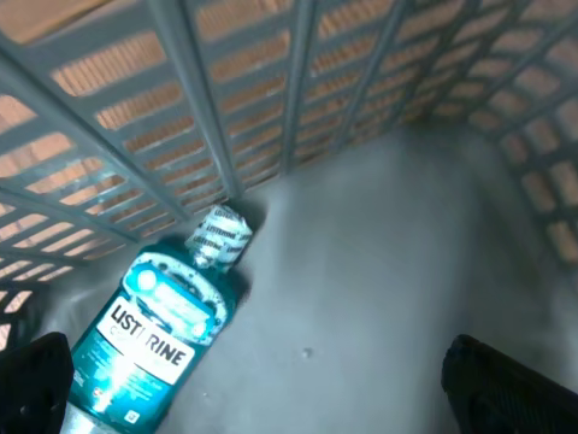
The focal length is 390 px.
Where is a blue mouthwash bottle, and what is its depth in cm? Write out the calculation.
Position in the image: (143, 344)
Edge pixels: (119, 284), (209, 345)
Size in the image = √((209 − 119)² + (345 − 284)²) = 109 px
Real size ≈ 6.7 cm
Depth = focal length × real size / size in the image = 390 × 6.7 / 109 = 24.0 cm
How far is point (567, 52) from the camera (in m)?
0.19
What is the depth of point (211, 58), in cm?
10.9
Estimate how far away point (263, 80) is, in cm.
13.3
